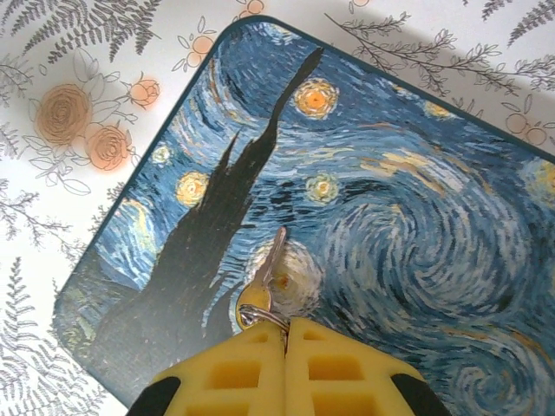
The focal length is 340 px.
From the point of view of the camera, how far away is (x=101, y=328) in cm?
10.8

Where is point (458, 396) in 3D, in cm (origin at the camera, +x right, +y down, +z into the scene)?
(4.6, 4.9, 8.6)

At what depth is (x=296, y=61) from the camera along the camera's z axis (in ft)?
0.341

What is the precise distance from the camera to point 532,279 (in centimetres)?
8.5

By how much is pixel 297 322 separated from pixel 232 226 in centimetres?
3.4

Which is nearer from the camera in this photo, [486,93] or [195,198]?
[195,198]

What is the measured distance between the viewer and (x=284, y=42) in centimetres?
10.5

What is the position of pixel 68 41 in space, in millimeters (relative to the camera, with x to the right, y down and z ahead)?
(-136, -107, 216)

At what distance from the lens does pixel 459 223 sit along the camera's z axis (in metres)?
0.090

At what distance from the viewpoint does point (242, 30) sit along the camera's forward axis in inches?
4.28

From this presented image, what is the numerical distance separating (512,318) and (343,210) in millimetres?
51

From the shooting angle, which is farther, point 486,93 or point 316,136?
point 486,93

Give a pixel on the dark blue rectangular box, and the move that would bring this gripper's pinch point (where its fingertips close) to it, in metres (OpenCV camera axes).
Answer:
[373, 217], offset (0.025, -0.033, 0.002)

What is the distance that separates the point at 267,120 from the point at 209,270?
0.049 m

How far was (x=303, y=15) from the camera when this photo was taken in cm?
18.6

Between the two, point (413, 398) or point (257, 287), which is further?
point (257, 287)

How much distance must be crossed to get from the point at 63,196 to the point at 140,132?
0.063m

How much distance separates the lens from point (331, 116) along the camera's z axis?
10.0 cm
